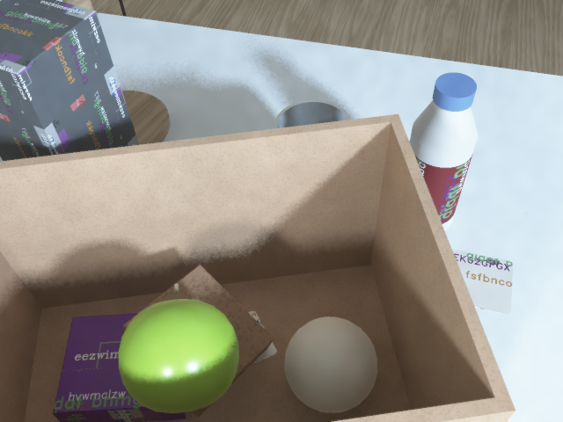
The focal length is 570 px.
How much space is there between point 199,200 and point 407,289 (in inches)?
6.23

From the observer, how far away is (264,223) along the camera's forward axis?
0.438m

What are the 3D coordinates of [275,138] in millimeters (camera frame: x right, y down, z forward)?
(-4, -47, 371)

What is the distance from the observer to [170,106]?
654 mm

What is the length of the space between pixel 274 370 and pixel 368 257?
12.6 cm

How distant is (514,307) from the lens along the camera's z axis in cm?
47.3

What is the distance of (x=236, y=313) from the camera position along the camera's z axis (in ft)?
1.288

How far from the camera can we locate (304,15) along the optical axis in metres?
2.234

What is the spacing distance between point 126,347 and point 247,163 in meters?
0.144

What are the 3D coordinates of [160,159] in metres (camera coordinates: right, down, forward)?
(-0.079, -0.034, 0.372)

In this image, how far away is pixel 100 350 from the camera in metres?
0.430

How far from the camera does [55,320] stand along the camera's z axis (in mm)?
480

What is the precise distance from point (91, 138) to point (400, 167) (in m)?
0.227

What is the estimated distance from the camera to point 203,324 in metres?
0.312

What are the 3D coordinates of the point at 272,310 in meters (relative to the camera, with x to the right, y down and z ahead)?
(-0.008, 0.084, 0.477)

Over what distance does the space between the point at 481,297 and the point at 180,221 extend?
258 millimetres

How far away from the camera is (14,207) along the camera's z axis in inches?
15.29

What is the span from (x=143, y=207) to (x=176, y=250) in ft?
0.185
